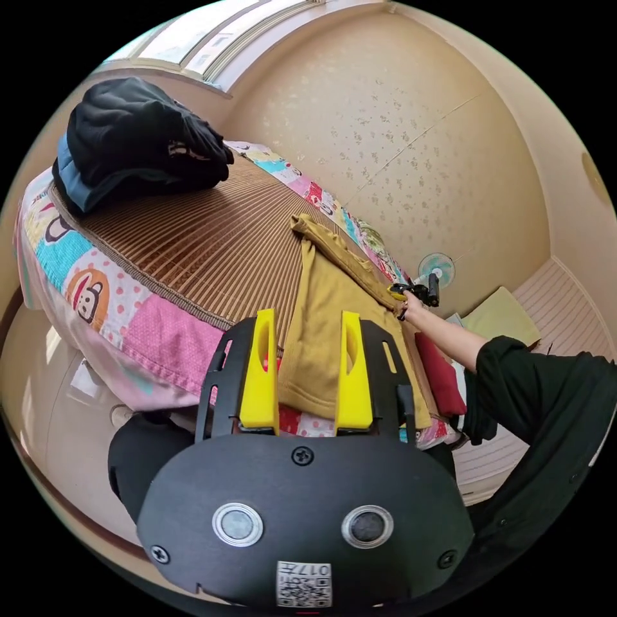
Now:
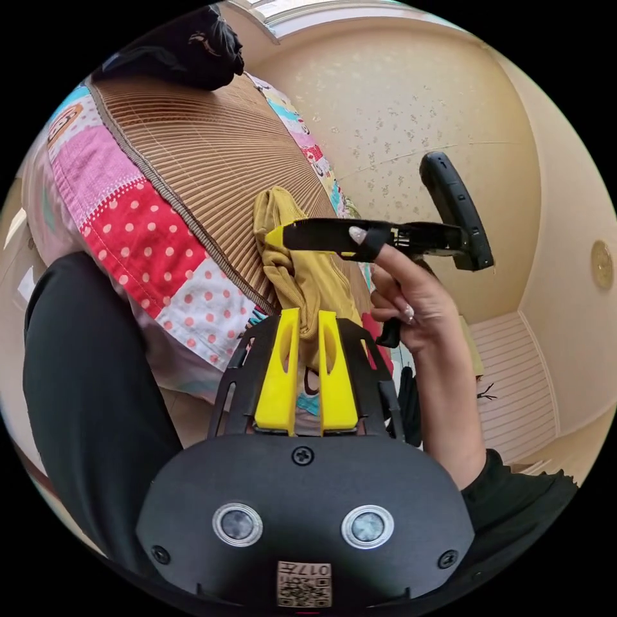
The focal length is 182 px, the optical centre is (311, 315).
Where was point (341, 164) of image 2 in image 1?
[341, 190]
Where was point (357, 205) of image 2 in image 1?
[370, 222]
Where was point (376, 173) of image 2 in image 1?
[375, 186]
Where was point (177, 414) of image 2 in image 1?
hidden
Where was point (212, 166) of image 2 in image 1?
[271, 290]
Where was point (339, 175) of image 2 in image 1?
[343, 201]
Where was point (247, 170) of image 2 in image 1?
[291, 269]
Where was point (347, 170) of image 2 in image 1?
[348, 194]
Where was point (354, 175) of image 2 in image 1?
[356, 195]
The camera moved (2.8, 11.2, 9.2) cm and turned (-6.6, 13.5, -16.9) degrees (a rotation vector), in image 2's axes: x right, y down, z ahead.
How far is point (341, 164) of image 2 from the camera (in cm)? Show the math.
In image 1: (341, 190)
Lens distortion: too large to triangulate
Depth ≈ 127.9 cm
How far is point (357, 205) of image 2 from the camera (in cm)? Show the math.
In image 1: (370, 222)
Lens distortion: too large to triangulate
Depth ≈ 155.2 cm
